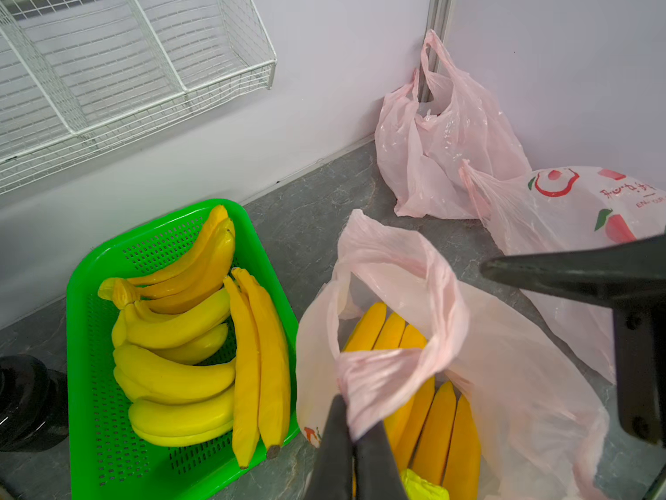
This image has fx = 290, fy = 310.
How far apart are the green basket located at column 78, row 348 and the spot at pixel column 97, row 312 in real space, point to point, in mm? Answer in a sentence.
Measured point to point, the green basket located at column 78, row 348 and the spot at pixel column 97, row 312 are 68 millimetres apart.
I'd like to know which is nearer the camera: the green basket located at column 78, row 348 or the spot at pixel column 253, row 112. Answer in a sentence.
Of the green basket located at column 78, row 348 and the spot at pixel column 253, row 112, the lower depth value goes to the green basket located at column 78, row 348.
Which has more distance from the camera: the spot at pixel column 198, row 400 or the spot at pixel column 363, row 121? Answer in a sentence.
Checking the spot at pixel column 363, row 121 against the spot at pixel column 198, row 400, the farther from the camera turns out to be the spot at pixel column 363, row 121.
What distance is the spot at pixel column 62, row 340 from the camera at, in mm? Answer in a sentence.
The depth of the spot at pixel column 62, row 340 is 509 millimetres.
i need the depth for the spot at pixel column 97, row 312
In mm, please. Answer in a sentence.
From the viewpoint of this photo, the spot at pixel column 97, row 312 is 450 millimetres away.
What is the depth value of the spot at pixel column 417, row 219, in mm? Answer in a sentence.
The spot at pixel column 417, row 219 has a depth from the camera of 589 millimetres.
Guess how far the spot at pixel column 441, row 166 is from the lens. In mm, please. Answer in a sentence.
In this image, the depth of the spot at pixel column 441, row 166 is roughly 598 millimetres.
